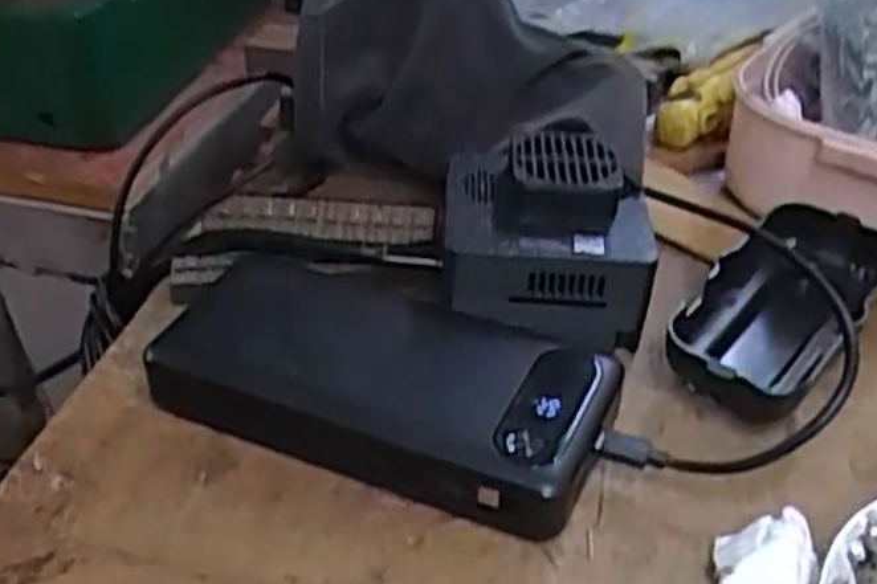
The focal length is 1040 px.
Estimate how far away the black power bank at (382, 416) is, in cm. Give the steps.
Edges: (174, 320), (596, 458)
Real size ≈ 15.2 cm
Size in pixels = √((596 - 174)² + (458 - 320)²) = 444 px
Distance = focal length · real size / size in pixels = 1040 · 15.2 / 444 = 35.6 cm
